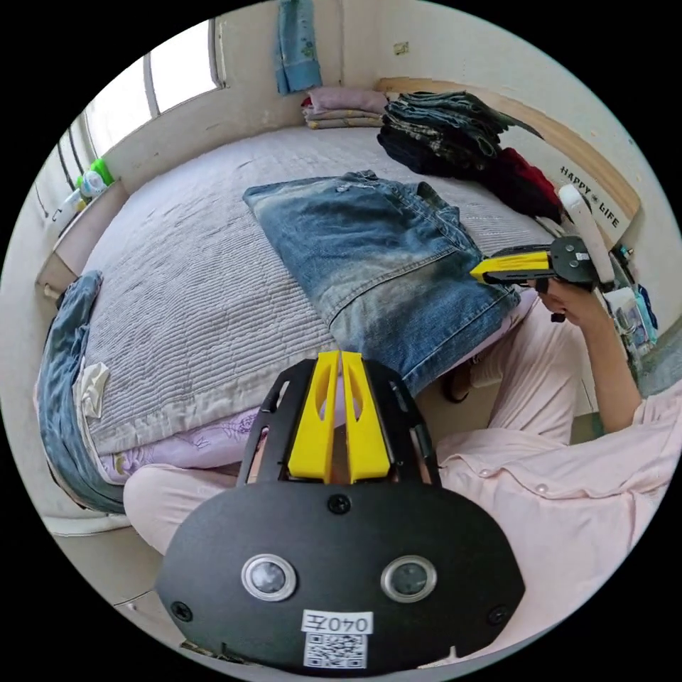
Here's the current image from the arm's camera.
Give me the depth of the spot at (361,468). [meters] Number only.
0.062
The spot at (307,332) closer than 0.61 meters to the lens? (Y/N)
Y
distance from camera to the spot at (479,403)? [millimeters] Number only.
720
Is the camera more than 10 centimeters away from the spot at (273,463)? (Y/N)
N
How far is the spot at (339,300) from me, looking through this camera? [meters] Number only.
0.239
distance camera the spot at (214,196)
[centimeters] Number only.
46.3
